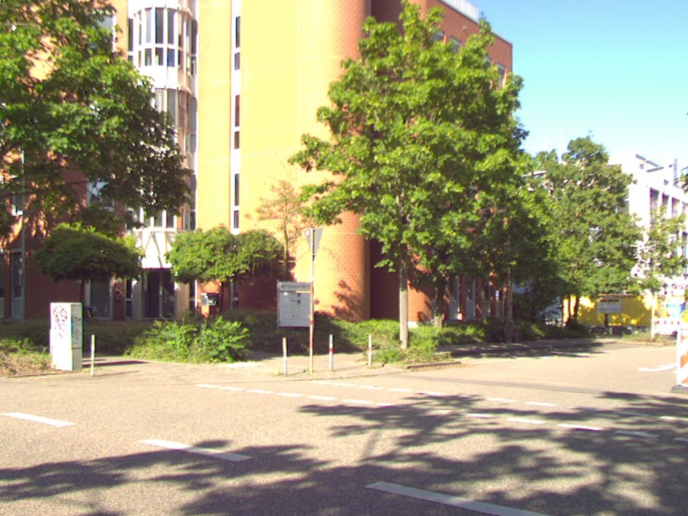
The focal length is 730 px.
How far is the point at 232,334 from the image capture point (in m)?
19.0

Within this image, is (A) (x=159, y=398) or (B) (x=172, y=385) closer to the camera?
(A) (x=159, y=398)

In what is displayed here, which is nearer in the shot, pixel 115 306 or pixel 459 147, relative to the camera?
pixel 459 147

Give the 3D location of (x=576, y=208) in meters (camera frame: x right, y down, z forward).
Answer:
(11.76, -2.45, 38.57)

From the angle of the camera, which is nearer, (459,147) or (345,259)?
(459,147)

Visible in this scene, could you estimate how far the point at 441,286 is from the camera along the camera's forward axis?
101ft

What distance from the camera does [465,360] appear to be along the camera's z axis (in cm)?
2181

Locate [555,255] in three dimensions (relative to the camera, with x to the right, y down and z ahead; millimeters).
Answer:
(7876, -69, 28221)

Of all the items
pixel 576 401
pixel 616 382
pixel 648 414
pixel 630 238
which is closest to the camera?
pixel 648 414

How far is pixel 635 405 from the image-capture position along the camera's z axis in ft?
38.6

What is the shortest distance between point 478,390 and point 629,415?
3.27 m

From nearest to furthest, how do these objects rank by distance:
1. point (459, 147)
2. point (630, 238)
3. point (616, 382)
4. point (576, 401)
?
point (576, 401) → point (616, 382) → point (459, 147) → point (630, 238)

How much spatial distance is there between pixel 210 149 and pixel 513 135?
53.6 feet

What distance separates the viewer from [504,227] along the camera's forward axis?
28.1 metres

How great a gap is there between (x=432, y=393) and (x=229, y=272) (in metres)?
16.1

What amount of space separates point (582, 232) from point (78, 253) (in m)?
27.3

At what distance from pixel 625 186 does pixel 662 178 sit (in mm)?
40549

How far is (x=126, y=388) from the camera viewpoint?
1256 cm

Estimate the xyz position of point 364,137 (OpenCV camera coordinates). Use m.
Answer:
(0.49, -3.03, 19.05)

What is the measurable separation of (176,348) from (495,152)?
9.63 metres

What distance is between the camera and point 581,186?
133 ft

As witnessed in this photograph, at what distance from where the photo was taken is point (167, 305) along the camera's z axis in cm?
3846

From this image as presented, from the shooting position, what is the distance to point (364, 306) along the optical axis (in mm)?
30385
